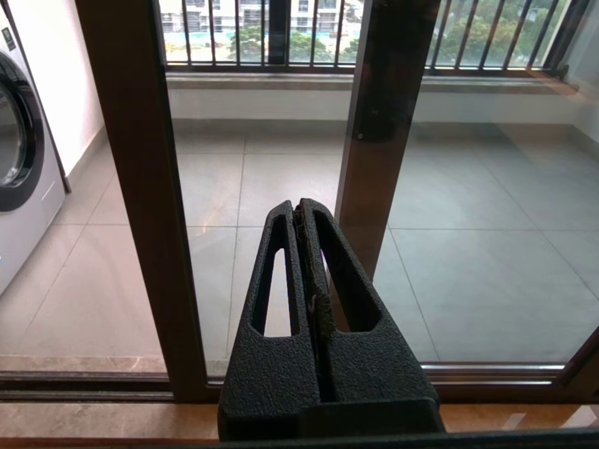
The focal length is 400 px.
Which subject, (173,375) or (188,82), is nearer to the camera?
(188,82)

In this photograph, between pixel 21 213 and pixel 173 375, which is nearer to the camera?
pixel 173 375

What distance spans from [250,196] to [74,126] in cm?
149.6

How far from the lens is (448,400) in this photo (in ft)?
3.50

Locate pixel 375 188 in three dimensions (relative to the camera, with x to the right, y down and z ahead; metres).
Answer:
(0.116, -0.058, 0.662)

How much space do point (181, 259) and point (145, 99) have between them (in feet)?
0.94

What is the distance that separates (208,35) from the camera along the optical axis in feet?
1.60

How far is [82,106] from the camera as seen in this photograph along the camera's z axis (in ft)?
5.94

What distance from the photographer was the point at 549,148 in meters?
0.64

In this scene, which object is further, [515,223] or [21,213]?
[21,213]

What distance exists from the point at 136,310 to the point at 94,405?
1.071 feet

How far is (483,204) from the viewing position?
0.71 meters

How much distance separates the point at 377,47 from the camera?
52.1 centimetres

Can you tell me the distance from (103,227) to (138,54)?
121.2cm

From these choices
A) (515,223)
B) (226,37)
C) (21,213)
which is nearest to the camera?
(226,37)

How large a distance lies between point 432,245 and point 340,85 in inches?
14.12

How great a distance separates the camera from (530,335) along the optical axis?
38.63 inches

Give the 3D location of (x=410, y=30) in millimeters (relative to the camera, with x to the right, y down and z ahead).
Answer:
(133, -239, 512)

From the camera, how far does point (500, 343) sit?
3.256 feet

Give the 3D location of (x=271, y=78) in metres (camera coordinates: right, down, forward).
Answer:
(-0.040, -0.193, 0.531)

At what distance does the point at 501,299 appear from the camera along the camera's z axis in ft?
2.89

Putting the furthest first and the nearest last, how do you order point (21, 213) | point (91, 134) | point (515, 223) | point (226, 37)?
point (91, 134)
point (21, 213)
point (515, 223)
point (226, 37)

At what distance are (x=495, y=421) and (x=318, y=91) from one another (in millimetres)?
977
